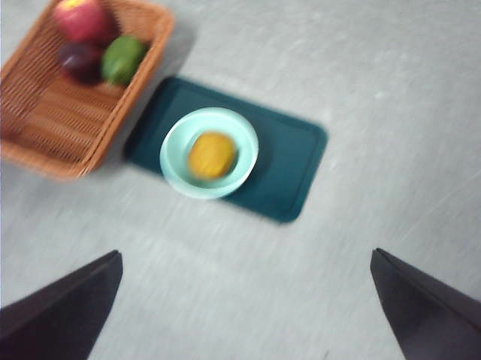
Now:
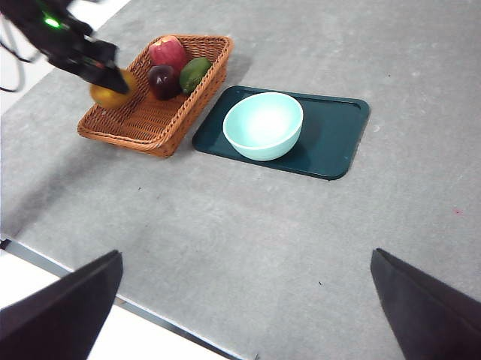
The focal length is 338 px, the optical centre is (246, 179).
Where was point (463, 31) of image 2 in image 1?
[435, 43]
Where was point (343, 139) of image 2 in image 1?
[297, 175]
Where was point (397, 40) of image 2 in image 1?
[366, 41]
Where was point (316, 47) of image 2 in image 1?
[276, 31]
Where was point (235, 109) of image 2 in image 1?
[178, 127]
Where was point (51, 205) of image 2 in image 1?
out of view
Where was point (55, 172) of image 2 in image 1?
out of view
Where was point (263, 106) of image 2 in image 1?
[213, 126]
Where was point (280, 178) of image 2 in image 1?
[228, 217]
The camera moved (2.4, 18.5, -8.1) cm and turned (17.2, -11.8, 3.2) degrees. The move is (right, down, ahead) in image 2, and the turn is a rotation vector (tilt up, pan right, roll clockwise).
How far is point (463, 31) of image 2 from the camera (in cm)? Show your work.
Match in image 1: (435, 43)
Lens distortion: small
Corrected for the turn = (435, 43) rotated by (-17.2, 11.8, -3.2) degrees = (512, 128)
Shift in y = 128 - 31 = 97 px
Pixels from centre = 128 - 179 = -51 px
Depth = (focal length * move down - pixels from centre * move ahead) / shift = (338 * 18.5 - (-51) * (-8.1)) / 97 = (6253 - 413.1) / 97 = 5839.9 / 97 = 60.2 cm
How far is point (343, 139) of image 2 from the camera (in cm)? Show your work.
Match in image 1: (297, 175)
Lens distortion: small
Corrected for the turn = (297, 175) rotated by (-17.2, 11.8, -3.2) degrees = (379, 277)
Shift in y = 277 - 139 = 138 px
Pixels from centre = 277 - 179 = 98 px
Depth = (focal length * move down - pixels from centre * move ahead) / shift = (338 * 18.5 - 98 * (-8.1)) / 138 = (6253 - (-793.8)) / 138 = 7046.8 / 138 = 51.1 cm
